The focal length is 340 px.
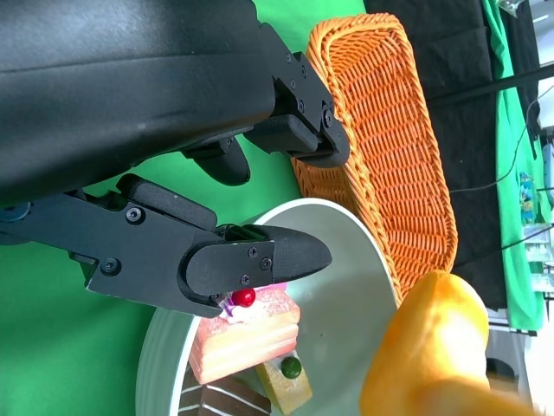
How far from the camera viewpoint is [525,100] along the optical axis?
89.9cm

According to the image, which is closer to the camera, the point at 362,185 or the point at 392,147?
the point at 362,185

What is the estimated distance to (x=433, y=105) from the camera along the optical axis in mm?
812

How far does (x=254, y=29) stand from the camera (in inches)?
3.94

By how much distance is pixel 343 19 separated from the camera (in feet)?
0.889

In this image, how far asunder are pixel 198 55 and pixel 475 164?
0.897m

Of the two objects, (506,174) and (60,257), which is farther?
(506,174)

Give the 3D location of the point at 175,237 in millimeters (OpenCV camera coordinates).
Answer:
(-33, 9, 103)

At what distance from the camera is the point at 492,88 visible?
73.0 centimetres

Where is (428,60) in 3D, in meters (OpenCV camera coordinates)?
(0.343, -0.352, 0.792)

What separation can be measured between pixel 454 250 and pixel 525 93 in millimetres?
735

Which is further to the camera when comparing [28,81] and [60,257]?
[60,257]

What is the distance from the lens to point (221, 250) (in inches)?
4.37

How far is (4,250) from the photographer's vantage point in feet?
0.549

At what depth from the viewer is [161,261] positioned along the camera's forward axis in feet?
0.328

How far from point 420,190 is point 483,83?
492 mm

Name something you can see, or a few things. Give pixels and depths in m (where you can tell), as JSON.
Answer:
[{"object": "basket", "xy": [389, 139], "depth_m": 0.413}, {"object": "bowl", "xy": [346, 287]}]

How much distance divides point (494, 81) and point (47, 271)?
2.825 ft
